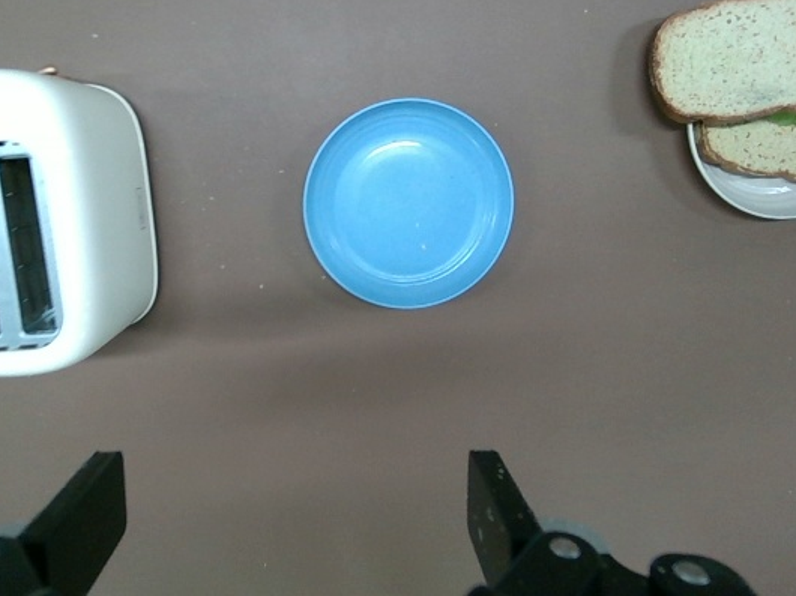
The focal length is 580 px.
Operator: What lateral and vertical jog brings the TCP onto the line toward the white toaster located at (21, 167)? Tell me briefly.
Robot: It needs 221 millimetres to the left and 94 millimetres up.
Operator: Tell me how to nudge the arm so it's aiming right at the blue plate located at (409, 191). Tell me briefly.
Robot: Move 81 millimetres to the right and 76 millimetres up.
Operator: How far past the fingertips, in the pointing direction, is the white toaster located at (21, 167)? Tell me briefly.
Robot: 269 millimetres or so.
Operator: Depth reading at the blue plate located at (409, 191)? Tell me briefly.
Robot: Roughly 563 millimetres.
